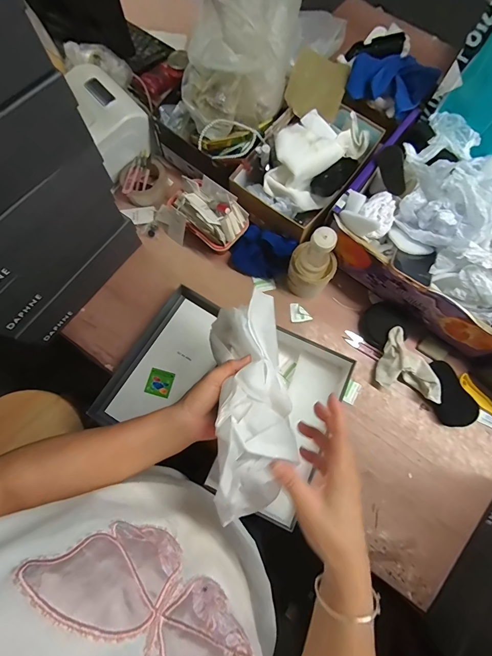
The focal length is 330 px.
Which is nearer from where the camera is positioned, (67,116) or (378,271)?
(67,116)

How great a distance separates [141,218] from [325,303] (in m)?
0.446

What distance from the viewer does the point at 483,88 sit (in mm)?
546

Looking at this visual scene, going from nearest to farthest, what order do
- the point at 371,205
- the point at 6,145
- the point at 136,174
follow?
the point at 6,145 < the point at 371,205 < the point at 136,174

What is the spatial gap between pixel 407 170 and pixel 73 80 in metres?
0.684

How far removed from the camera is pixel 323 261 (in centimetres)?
59.0

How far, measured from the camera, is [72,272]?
1.955 ft

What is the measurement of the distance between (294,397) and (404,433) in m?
0.235

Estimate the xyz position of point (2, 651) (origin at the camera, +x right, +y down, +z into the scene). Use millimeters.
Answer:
(-127, 168, 171)

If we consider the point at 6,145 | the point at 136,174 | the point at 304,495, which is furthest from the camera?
the point at 136,174

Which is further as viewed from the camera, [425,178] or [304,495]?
[425,178]

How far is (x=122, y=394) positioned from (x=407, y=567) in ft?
1.964

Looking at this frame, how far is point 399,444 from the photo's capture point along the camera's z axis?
63.1 centimetres

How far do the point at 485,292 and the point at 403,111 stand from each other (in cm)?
38.9

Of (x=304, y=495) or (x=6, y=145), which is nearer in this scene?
(x=304, y=495)

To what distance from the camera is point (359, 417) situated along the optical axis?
2.113ft

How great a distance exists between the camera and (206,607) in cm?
26.1

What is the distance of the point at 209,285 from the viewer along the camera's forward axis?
73.3 cm

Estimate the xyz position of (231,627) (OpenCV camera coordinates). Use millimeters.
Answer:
(-12, 237, 260)

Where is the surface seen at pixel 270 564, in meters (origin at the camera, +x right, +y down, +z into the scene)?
(0.056, 0.532, 0.740)

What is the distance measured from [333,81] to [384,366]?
1.914 feet

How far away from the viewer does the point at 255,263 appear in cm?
70.1

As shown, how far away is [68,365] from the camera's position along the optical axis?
1770mm
